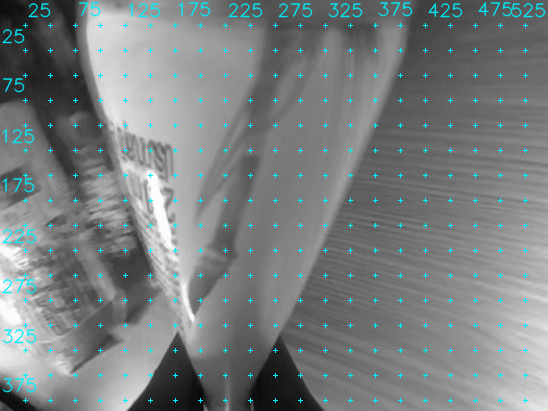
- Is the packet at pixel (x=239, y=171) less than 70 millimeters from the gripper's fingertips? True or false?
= true
